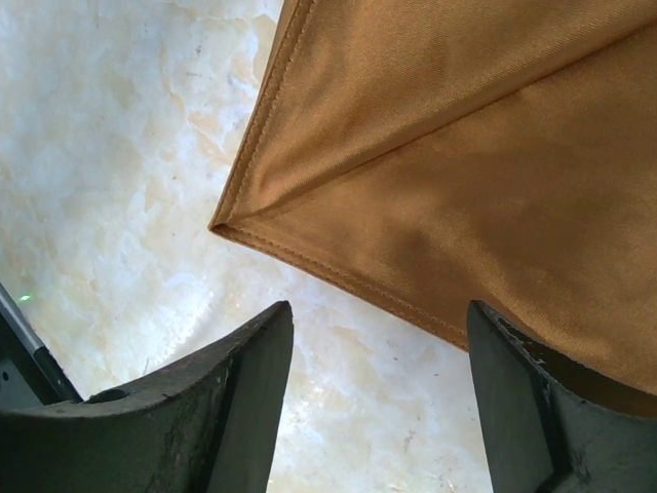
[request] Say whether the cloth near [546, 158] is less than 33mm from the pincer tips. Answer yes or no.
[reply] no
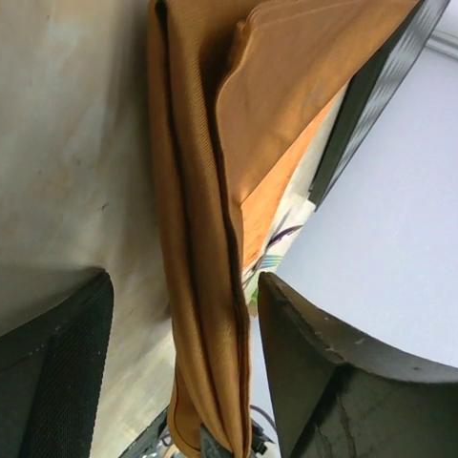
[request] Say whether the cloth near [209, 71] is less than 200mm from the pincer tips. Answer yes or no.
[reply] yes
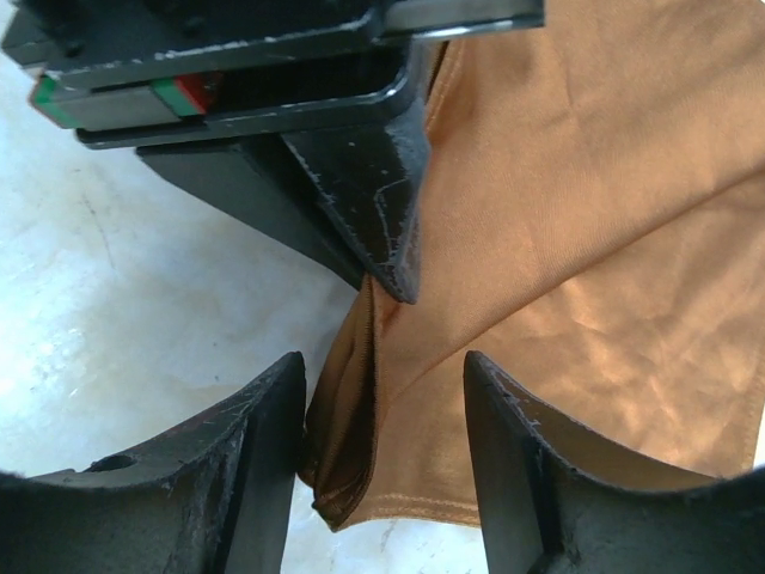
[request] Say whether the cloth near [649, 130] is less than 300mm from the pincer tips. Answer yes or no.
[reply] yes
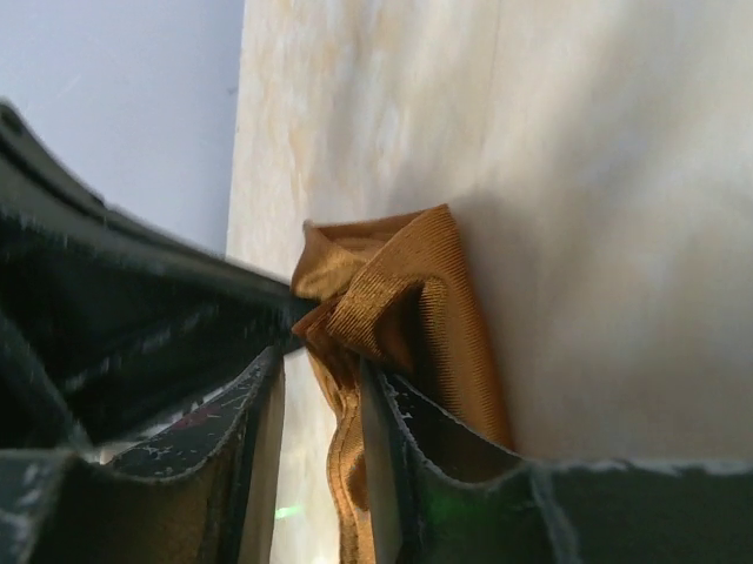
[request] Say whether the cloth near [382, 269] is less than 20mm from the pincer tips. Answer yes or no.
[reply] no
